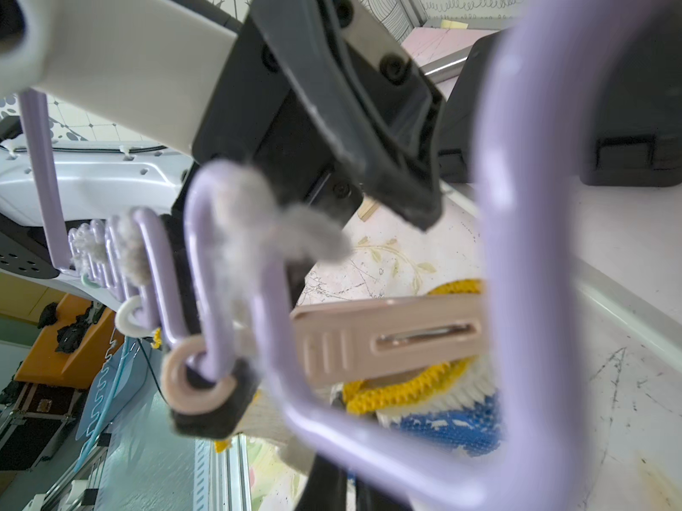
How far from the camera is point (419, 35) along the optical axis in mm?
614

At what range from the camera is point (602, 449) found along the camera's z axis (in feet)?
0.664

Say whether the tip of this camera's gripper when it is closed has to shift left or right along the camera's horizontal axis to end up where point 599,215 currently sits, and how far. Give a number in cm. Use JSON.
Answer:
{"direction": "right", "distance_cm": 23.8}

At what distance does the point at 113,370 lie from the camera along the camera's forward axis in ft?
2.740

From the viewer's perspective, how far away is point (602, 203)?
0.861ft

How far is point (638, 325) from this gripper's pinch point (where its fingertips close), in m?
0.255

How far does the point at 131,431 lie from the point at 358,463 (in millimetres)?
878

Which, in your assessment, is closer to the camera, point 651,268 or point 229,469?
point 651,268

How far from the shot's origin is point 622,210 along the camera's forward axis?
0.250 meters

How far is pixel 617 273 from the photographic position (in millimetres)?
236

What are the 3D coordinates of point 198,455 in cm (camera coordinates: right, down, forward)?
(-24.3, 31.8, 50.1)

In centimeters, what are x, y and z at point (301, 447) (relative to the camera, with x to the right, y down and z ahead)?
(-2.5, 11.4, 18.6)

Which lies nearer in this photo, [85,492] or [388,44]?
[388,44]

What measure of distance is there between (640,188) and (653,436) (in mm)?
188

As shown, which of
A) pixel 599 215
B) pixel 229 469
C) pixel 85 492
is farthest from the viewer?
pixel 85 492

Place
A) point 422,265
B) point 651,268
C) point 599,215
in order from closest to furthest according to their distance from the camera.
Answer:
point 651,268 < point 599,215 < point 422,265

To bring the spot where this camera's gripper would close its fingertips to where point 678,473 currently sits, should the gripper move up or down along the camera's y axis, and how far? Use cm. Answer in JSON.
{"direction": "down", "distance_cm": 7.9}

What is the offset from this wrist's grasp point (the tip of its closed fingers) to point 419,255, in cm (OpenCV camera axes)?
(10.2, -5.0, 28.1)

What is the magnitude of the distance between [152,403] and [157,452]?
0.135 metres

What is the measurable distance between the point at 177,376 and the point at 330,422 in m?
0.042

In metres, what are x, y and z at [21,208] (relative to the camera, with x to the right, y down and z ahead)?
(-0.266, -0.037, 0.243)

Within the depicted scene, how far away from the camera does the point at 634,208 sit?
24.5 centimetres

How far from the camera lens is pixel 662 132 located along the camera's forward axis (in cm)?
20.2

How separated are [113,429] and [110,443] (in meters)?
0.032

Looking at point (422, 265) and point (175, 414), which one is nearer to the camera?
point (175, 414)

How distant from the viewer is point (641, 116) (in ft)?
0.699

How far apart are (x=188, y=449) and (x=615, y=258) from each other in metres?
0.669
